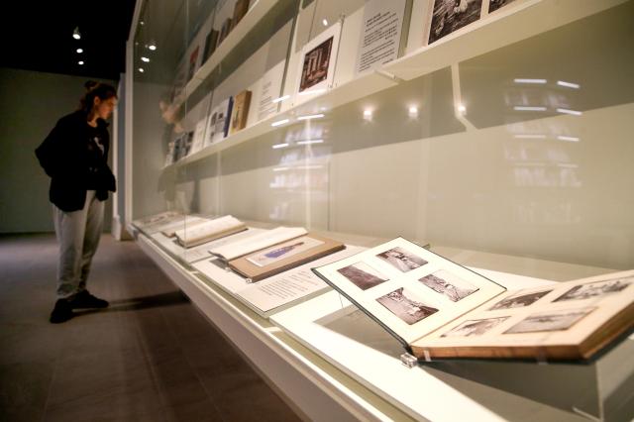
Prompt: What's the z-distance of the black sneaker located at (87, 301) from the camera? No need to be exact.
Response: 10 ft

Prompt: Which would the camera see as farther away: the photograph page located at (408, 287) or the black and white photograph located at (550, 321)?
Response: the photograph page

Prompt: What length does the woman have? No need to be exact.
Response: 5 ft

